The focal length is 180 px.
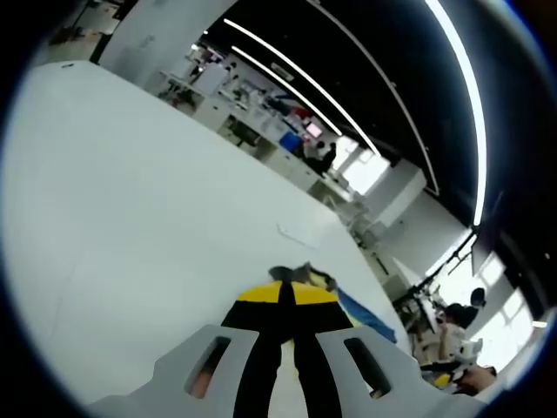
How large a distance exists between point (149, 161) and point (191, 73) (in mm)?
2156

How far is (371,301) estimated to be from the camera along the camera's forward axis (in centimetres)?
65.7

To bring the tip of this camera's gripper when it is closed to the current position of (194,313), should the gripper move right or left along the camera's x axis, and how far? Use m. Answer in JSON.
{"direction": "left", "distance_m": 0.136}

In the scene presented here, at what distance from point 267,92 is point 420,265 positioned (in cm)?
695.6

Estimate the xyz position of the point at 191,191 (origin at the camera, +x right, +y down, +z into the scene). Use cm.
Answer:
(-24.7, -3.6, 44.3)

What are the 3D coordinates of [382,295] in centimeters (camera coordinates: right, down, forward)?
(51.4, 48.3, 79.8)

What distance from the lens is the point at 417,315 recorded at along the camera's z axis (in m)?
1.489

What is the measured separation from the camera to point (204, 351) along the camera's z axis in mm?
43

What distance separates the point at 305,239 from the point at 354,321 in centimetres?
36.2

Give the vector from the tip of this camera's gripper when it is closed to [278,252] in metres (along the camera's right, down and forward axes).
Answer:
(-0.019, 0.087, 0.389)

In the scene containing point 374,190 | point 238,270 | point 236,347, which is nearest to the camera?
point 236,347

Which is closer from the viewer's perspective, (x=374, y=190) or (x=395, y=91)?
(x=395, y=91)

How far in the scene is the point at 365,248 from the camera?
3872 mm

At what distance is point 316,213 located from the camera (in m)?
1.087

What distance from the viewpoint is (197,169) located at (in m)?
0.540

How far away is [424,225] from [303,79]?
18.597ft

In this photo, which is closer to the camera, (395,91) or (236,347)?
(236,347)

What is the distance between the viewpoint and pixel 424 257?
354.2 cm

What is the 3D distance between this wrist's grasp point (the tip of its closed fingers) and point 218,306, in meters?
0.212

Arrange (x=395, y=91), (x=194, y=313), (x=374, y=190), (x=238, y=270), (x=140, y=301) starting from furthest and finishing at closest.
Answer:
(x=374, y=190) > (x=395, y=91) > (x=238, y=270) > (x=194, y=313) > (x=140, y=301)

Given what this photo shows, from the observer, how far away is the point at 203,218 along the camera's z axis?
0.404m

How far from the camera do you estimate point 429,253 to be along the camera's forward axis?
346.5 centimetres

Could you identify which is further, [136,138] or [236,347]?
[136,138]

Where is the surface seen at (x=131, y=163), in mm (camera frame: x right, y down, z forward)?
(-380, -102, 330)

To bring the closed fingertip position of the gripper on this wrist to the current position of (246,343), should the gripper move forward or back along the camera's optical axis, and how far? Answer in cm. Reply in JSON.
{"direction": "back", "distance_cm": 7.3}

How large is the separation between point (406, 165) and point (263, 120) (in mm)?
3794

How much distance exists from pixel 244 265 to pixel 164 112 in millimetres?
818
